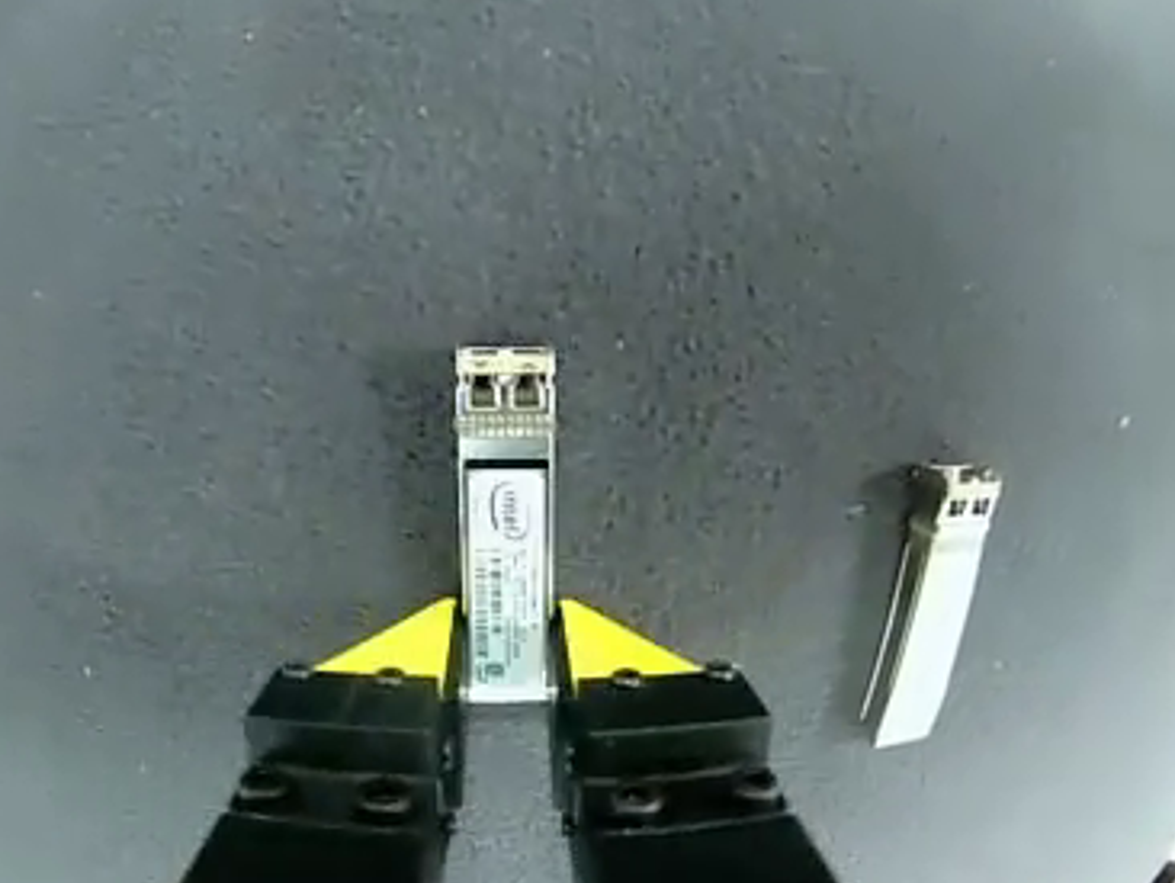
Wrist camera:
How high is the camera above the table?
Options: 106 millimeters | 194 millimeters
106 millimeters
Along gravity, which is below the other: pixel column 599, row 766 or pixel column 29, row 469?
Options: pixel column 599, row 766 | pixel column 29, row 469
pixel column 29, row 469
